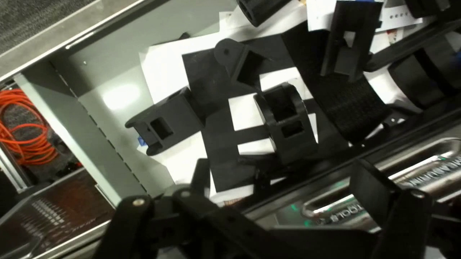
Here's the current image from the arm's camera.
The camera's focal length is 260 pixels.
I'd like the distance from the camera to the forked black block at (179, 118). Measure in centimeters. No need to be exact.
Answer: The depth is 28 centimeters.
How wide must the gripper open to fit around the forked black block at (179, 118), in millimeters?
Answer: That'd be about 66 millimeters.
